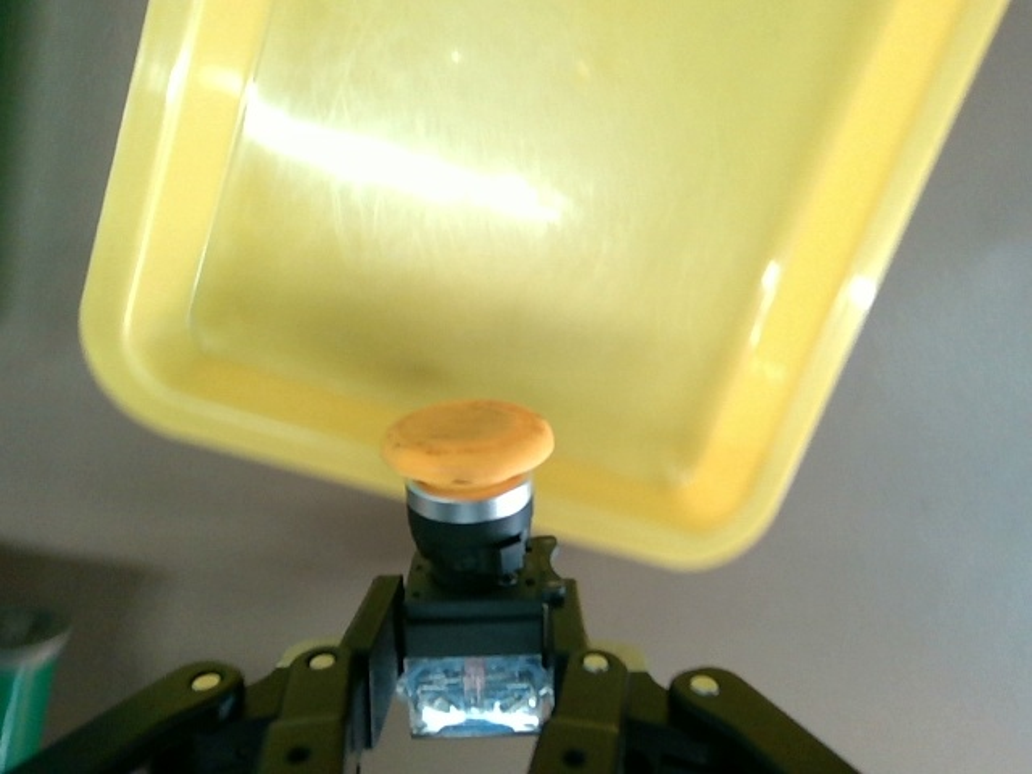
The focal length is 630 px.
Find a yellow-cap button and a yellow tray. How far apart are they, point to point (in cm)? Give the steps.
Yellow-cap button: pixel (468, 534), depth ~ 14.1 cm
Yellow tray: pixel (194, 242), depth ~ 21.7 cm
Difference across the image ~ 13.3 cm
Depth difference = 21.7 - 14.1 = 7.6 cm
Straight-line distance = sqrt(difference across the image**2 + depth difference**2) = sqrt(13.3**2 + 7.6**2) = 15.3 cm
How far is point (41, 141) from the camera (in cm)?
20.9
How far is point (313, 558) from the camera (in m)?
0.259
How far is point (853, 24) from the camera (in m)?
0.244
